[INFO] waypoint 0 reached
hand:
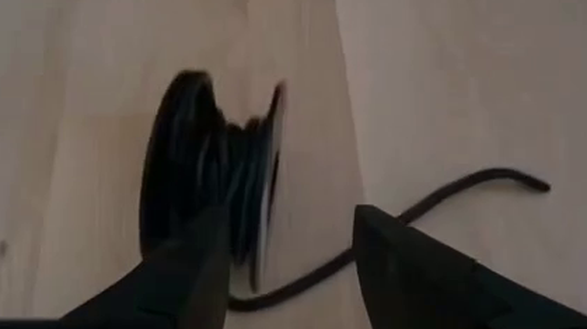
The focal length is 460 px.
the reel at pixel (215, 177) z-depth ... 14 cm
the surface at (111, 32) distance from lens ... 21 cm
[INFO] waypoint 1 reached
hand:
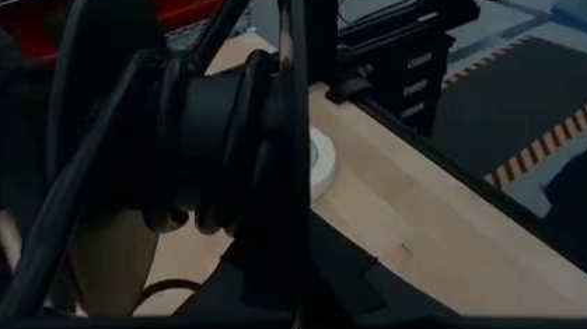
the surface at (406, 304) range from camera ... 6 cm
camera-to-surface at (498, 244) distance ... 39 cm
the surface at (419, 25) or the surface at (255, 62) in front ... the surface at (255, 62)
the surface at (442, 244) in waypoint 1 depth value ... 39 cm
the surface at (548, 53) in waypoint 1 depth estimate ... 208 cm
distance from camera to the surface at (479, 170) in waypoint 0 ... 19 cm
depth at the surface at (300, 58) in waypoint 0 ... 21 cm
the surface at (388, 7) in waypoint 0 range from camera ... 22 cm
